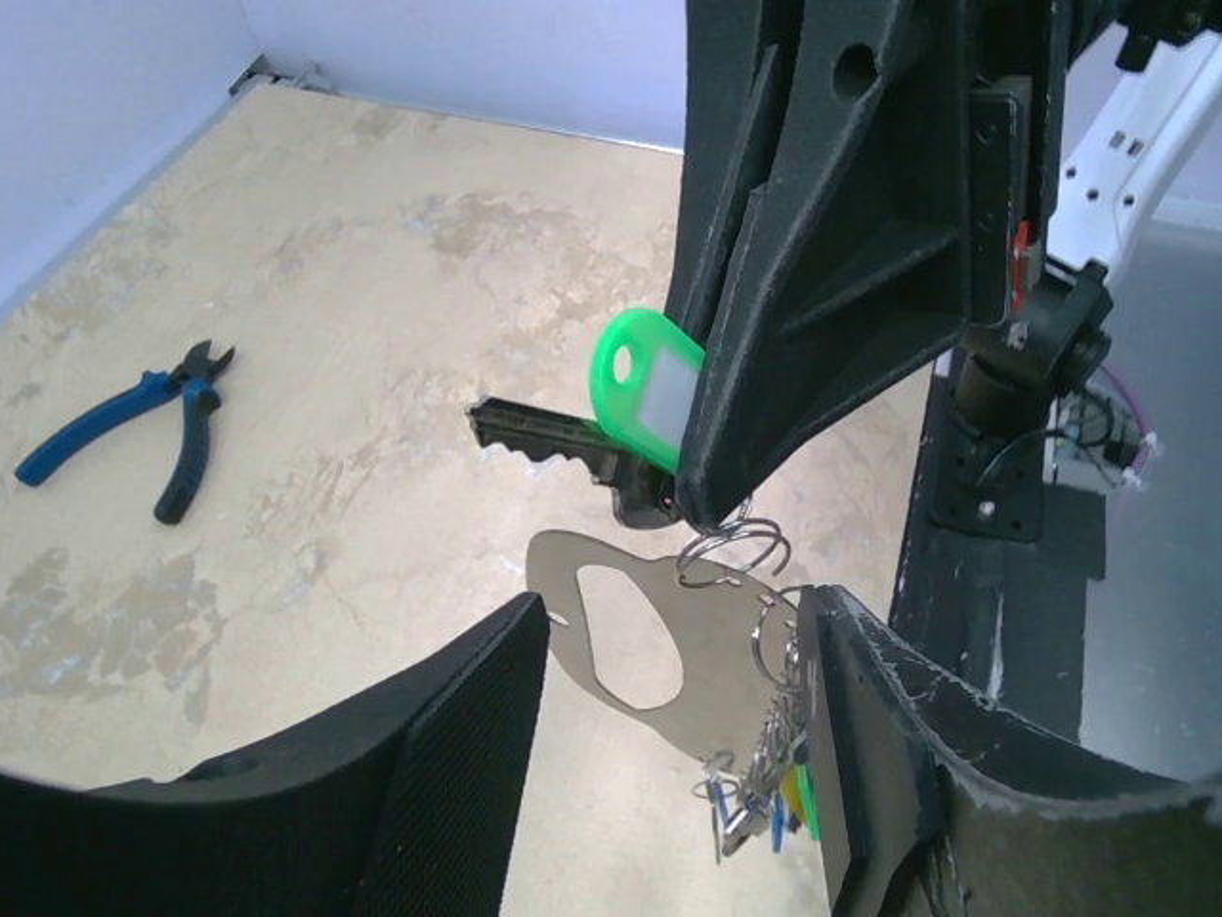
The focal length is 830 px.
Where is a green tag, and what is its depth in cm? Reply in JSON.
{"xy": [644, 383], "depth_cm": 13.5}
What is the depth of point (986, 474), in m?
0.537
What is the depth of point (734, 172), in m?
0.152
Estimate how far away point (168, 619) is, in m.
0.495
